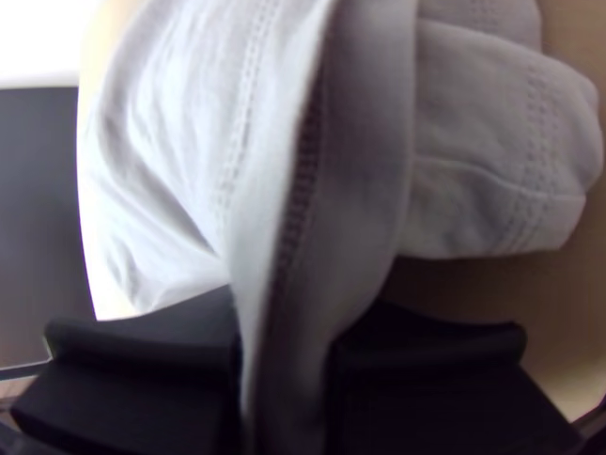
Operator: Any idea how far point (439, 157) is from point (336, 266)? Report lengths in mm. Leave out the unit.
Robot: 35
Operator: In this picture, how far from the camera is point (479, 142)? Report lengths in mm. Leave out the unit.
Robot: 64
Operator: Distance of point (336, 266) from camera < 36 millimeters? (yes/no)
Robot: no
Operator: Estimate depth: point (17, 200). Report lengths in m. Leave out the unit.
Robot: 1.192
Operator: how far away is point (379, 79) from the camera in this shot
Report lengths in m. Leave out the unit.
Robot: 0.066
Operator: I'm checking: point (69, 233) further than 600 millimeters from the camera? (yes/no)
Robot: yes
